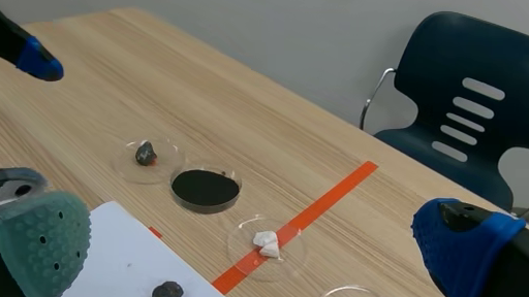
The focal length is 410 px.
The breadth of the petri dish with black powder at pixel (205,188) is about 8.6 cm.
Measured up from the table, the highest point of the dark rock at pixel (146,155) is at 2.3 cm.
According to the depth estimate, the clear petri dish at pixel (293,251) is 46.8 cm from the camera.
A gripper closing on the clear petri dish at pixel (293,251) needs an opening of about 9.3 cm.
